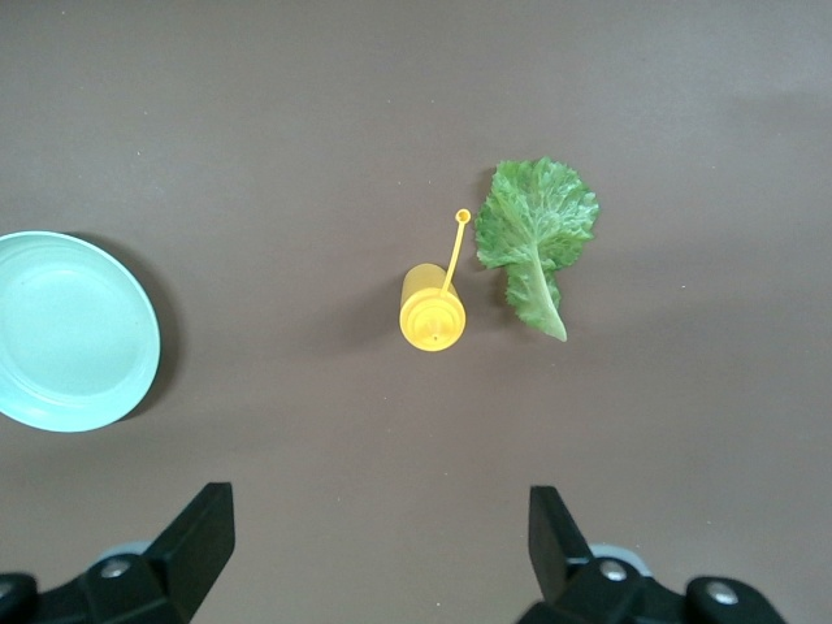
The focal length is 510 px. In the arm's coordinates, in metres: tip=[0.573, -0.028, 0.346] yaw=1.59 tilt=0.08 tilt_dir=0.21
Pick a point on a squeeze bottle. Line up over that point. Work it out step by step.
Squeeze bottle: at (430, 312)
Going straight down, the gripper lands at: (399, 307)
Error right in the image ≈ 0.024 m
Error up in the image ≈ 0.024 m
Image right, in the arm's axes = (cos(yaw), sin(yaw)) = (cos(1.59), sin(1.59)) = (-0.019, 1.000)
Image up, in the arm's axes = (-sin(yaw), cos(yaw)) = (-1.000, -0.019)
Move = error right × image right + error up × image up = 0.024 × (-0.019, 1.000) + 0.024 × (-1.000, -0.019) = (-0.024, 0.024) m
New position = tip + move = (0.573, -0.028) + (-0.024, 0.024) = (0.549, -0.004) m
Distance to move = √((-0.024)² + 0.024²) = 0.034 m
Already lined up (within 0.02 m)? 0.034 ≥ 0.02, so no
